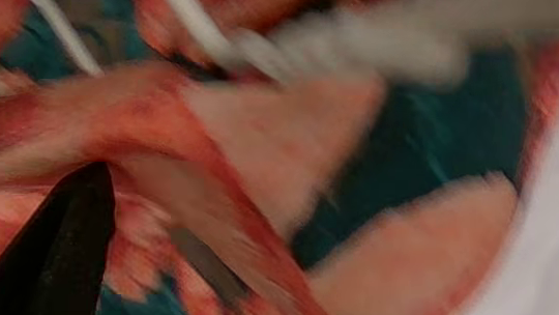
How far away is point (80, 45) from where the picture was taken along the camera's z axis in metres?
0.38

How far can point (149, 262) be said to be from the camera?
1.323 feet

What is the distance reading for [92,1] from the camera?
380 millimetres

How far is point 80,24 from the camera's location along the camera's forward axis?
1.254 ft

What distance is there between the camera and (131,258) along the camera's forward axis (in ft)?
1.32

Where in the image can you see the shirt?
(283, 244)

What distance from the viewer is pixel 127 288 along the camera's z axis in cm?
40.7
